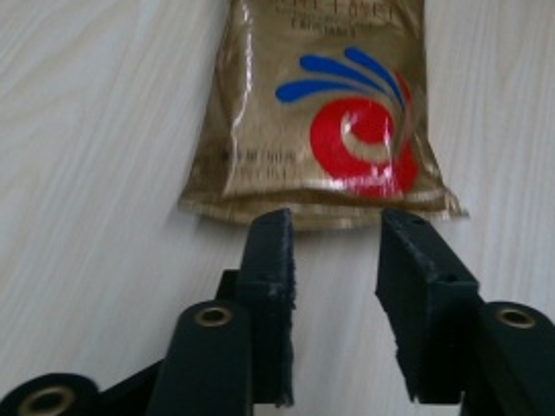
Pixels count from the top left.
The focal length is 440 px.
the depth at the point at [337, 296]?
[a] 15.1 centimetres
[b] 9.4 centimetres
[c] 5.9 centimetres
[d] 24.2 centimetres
[a]
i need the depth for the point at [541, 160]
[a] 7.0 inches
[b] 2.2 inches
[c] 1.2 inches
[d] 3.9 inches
[a]
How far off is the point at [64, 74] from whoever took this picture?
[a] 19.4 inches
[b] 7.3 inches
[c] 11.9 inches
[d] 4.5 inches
[b]
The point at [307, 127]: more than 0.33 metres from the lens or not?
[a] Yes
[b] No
[b]
